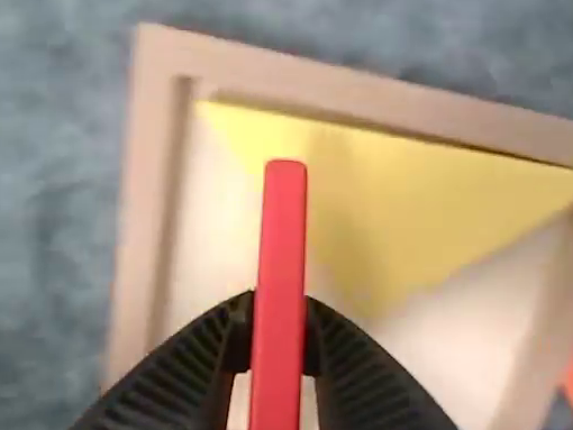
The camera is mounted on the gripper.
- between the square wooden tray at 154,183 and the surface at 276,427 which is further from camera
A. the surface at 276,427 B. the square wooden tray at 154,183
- B. the square wooden tray at 154,183
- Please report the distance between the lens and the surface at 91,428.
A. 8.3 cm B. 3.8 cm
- A. 8.3 cm
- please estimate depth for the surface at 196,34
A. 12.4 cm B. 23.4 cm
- A. 12.4 cm
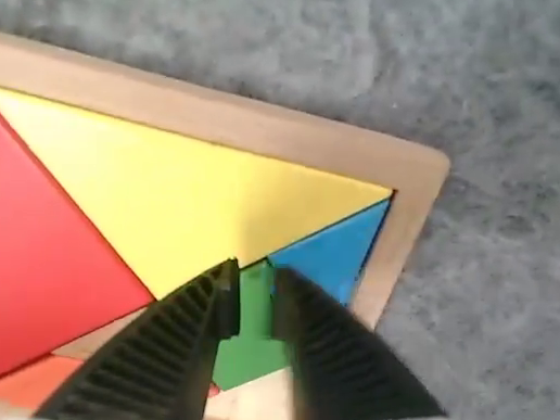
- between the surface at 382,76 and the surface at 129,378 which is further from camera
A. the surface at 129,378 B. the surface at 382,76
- B. the surface at 382,76
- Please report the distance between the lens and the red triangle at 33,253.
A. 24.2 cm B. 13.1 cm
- B. 13.1 cm
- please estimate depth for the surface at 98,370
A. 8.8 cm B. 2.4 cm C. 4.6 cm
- A. 8.8 cm
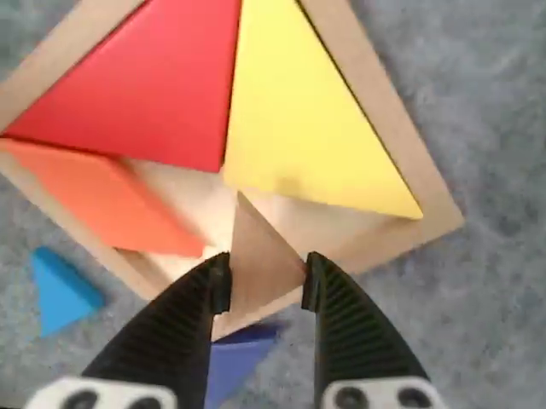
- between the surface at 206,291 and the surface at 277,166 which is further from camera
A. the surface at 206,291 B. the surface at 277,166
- B. the surface at 277,166
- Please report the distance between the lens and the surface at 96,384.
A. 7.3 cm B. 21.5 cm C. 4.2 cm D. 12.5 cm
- A. 7.3 cm
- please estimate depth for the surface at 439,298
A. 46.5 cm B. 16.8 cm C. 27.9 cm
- B. 16.8 cm
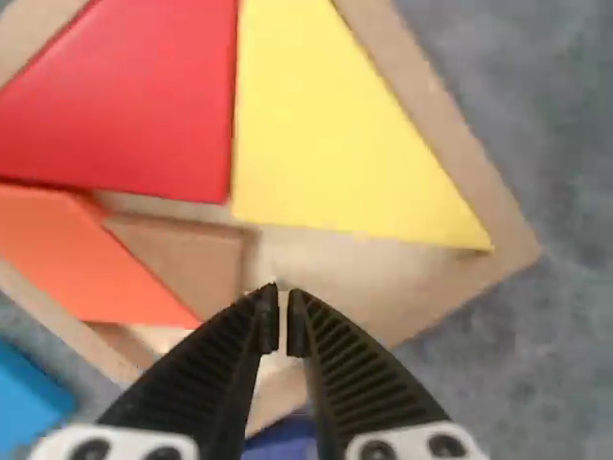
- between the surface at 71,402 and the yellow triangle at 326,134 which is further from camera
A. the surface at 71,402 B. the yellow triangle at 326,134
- A. the surface at 71,402
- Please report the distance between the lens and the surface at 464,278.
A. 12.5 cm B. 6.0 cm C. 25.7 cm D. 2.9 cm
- A. 12.5 cm
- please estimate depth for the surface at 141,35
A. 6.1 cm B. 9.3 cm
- B. 9.3 cm
